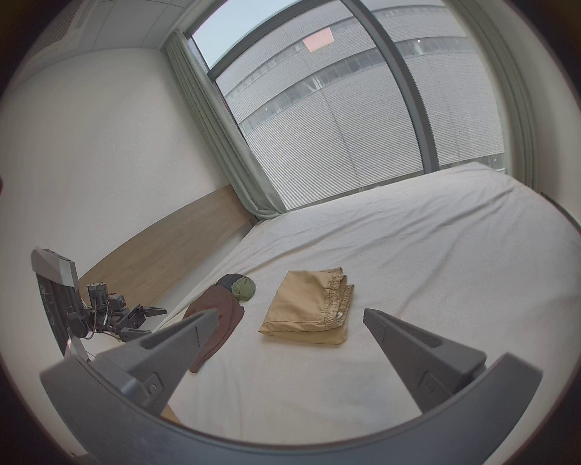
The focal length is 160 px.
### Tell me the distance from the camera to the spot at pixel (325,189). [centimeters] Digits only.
132.2

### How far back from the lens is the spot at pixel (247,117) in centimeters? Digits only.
119.9

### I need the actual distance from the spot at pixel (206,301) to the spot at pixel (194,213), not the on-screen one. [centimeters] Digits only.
74.8

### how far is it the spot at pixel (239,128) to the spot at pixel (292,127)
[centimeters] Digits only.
51.7

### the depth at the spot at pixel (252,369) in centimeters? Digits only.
32.8

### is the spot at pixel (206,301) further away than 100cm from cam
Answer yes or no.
no

